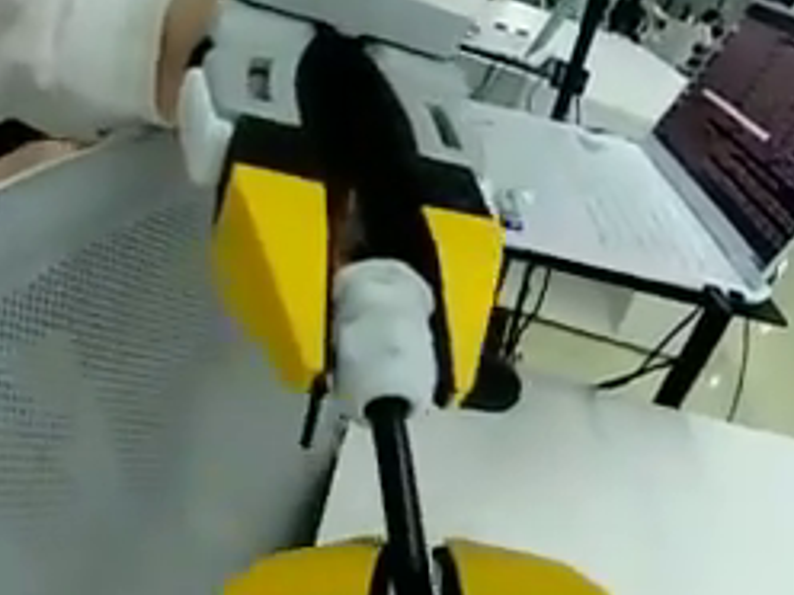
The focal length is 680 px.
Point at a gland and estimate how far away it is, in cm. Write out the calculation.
Pixel: (369, 337)
Edges: (334, 337), (433, 337)
Size in the image = 433 - 334 = 99 px
Actual size ≈ 1.9 cm
Distance = focal length × actual size / size in the image = 680 × 1.9 / 99 = 13.1 cm
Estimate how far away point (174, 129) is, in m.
0.300
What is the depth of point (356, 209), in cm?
18.0
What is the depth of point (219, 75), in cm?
16.8
